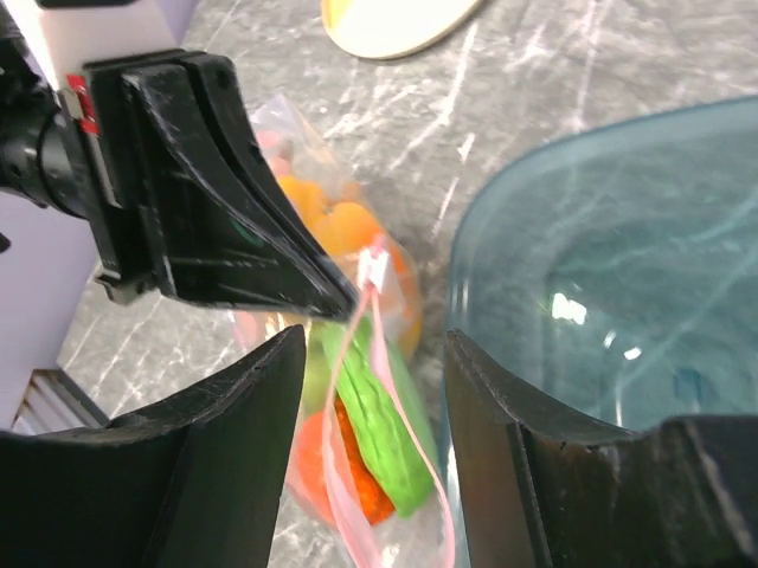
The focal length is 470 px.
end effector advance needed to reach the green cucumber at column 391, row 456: 0.4 inches
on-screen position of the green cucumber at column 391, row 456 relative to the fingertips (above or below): below
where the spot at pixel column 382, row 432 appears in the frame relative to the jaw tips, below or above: below
